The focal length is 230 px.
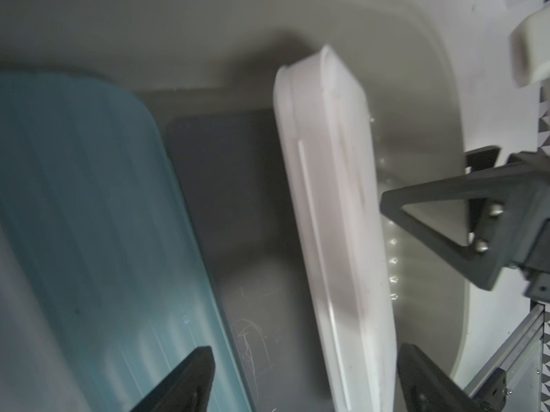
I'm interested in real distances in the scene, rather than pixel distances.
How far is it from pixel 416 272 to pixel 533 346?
21.74 inches

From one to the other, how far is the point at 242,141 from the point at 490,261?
0.489 feet

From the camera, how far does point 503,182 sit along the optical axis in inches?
4.48

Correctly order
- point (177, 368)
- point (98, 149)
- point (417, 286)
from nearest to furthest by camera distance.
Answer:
point (177, 368) < point (98, 149) < point (417, 286)

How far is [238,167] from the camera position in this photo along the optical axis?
0.128 metres

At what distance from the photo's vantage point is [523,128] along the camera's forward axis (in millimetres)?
383

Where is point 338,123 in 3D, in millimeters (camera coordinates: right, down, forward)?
(25, -30, 90)

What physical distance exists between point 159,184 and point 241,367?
11.0cm

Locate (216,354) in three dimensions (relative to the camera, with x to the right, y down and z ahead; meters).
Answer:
(-0.033, 0.080, 0.131)

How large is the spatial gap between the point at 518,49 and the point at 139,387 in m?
0.260

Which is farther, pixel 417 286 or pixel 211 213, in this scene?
pixel 417 286

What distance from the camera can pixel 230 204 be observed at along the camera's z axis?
12.9 centimetres

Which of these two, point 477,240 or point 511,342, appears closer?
point 477,240

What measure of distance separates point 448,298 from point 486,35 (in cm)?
34.0

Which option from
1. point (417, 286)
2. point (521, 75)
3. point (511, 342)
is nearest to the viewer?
point (521, 75)

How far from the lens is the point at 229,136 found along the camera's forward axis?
0.404ft

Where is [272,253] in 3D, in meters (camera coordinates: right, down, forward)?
(-0.001, 0.028, 0.144)

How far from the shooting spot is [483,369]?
0.364 m

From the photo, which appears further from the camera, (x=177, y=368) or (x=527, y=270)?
(x=527, y=270)

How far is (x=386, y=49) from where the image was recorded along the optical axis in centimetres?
11.4

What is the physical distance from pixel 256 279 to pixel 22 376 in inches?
3.95

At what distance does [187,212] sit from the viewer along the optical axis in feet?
0.399

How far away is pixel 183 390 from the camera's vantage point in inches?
2.77
